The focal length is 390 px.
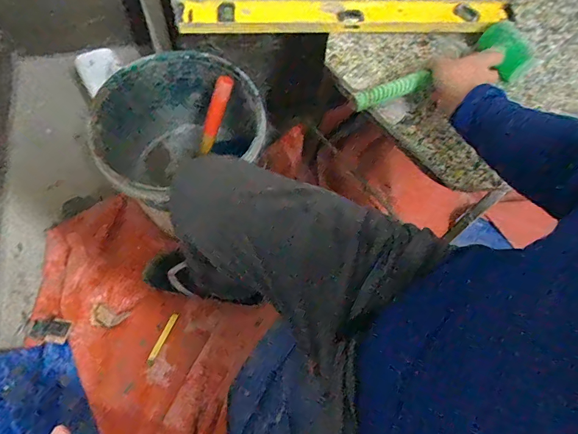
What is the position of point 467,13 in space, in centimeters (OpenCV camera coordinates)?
(32.1, -36.7, 70.4)

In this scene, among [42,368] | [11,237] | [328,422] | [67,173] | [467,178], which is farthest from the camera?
[67,173]

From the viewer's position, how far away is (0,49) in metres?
1.045

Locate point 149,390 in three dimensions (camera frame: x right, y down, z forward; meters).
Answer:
(-0.280, 0.349, 0.788)

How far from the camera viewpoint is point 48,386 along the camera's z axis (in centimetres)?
76.4

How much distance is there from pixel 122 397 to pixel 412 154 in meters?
0.712

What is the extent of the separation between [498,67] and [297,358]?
0.645m

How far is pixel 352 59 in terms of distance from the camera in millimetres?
683

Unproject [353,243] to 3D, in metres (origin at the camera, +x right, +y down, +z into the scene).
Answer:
(0.121, 0.049, 0.731)

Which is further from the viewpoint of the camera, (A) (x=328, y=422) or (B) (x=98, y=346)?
(B) (x=98, y=346)

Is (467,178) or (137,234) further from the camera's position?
(137,234)

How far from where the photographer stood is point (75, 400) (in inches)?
30.02

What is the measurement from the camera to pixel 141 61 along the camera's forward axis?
0.762m

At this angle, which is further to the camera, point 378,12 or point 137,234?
point 137,234

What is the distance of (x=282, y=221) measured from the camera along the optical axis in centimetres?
79.1

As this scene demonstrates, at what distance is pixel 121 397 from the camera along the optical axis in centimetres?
77.6

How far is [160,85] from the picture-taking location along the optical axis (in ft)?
2.641

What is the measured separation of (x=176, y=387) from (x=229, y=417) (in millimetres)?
124

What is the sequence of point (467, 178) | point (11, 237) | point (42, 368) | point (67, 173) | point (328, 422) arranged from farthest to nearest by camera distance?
point (67, 173) > point (11, 237) > point (42, 368) > point (328, 422) > point (467, 178)

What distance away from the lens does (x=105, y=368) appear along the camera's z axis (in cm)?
79.3

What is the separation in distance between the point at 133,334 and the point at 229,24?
2.105 feet

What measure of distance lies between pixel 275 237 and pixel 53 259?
1.668ft

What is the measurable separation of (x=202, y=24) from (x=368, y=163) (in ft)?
1.564
